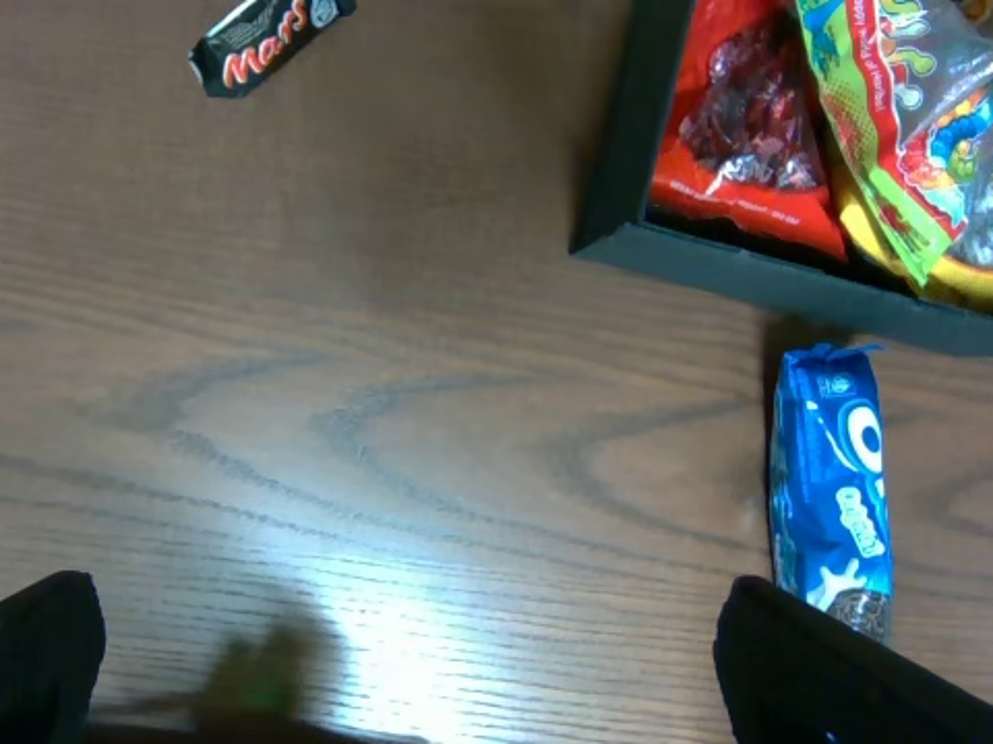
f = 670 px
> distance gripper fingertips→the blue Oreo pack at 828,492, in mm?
approx. 280 millimeters
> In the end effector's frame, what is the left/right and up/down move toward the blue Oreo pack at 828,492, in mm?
right 191 millimeters, down 108 millimeters
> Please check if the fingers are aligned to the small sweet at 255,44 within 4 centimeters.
no
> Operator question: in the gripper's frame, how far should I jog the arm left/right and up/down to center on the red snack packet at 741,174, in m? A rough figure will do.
right 0.15 meters, up 0.02 meters
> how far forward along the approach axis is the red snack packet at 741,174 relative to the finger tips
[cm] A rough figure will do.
approx. 23 centimeters
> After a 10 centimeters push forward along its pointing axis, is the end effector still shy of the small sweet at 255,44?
yes
